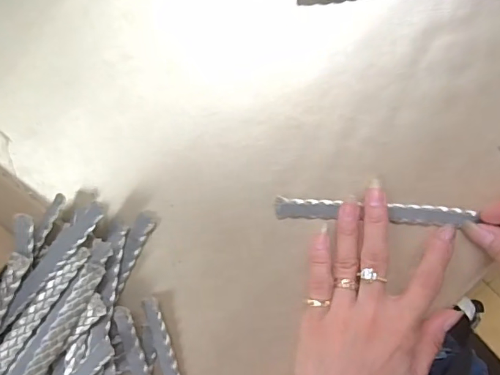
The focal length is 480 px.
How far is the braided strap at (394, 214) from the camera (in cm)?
31.8
